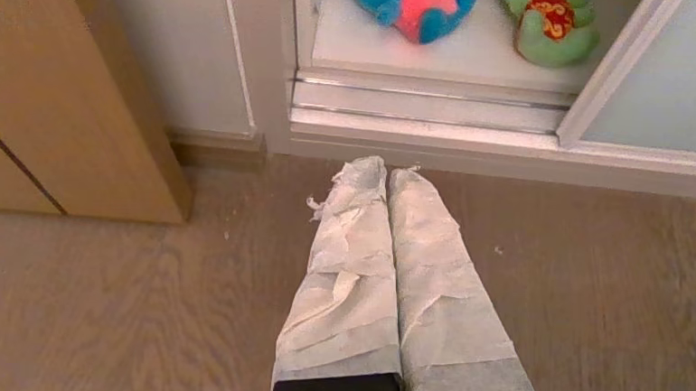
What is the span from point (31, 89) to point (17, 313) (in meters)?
0.364

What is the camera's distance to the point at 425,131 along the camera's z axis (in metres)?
0.800

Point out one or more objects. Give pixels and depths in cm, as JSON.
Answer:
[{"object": "green frog toy", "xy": [546, 2], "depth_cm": 80.0}]

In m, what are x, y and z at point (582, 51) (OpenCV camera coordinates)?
(0.317, -0.195, 0.811)

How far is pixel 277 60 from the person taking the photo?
65.7 cm

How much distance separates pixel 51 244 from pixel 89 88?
365 millimetres

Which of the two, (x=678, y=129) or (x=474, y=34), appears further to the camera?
(x=474, y=34)

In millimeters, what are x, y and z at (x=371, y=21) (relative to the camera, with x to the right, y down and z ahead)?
(33, -254, 861)

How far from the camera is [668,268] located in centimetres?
80.8

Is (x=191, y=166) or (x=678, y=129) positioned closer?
(x=678, y=129)

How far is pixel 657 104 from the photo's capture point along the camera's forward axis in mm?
704

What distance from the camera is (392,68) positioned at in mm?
829

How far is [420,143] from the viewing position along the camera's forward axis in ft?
2.651

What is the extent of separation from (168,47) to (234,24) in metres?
0.083

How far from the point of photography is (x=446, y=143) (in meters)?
0.805

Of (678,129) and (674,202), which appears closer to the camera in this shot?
(678,129)

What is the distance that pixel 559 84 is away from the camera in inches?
32.90

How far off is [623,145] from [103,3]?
664 mm
